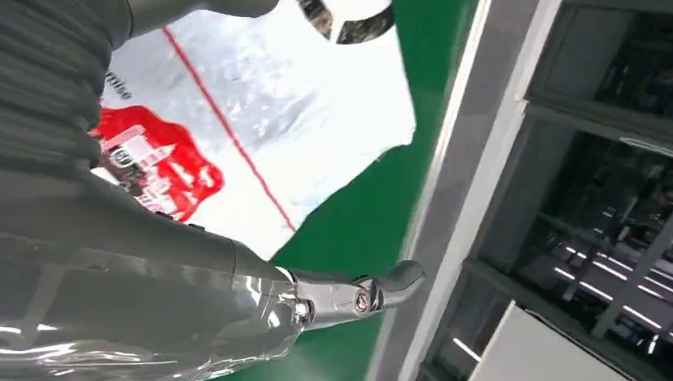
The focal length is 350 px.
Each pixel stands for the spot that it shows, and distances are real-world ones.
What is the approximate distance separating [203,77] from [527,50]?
2.452m

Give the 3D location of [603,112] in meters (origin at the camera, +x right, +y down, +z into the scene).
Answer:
(1.626, -0.477, 2.107)

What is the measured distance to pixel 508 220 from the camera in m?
2.791

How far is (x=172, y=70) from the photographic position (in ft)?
0.831

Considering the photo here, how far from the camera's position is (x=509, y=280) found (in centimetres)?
277.0

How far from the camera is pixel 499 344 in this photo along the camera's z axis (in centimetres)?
269.6

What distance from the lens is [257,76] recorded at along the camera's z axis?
0.297m

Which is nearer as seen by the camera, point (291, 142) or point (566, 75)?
point (291, 142)

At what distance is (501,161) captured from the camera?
2.591 meters

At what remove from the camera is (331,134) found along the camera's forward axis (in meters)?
0.386

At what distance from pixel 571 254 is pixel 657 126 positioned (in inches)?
41.04

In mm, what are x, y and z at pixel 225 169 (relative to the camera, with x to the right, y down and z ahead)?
(-100, -19, 316)

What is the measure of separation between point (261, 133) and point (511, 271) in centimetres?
302.1

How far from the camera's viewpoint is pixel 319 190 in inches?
16.89

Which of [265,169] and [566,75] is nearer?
[265,169]

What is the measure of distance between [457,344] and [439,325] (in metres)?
0.230

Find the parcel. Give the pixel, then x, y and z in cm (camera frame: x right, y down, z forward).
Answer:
(262, 132), at (-6.8, -5.4, 32.4)

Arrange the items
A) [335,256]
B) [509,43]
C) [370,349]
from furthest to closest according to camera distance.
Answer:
[509,43] → [370,349] → [335,256]
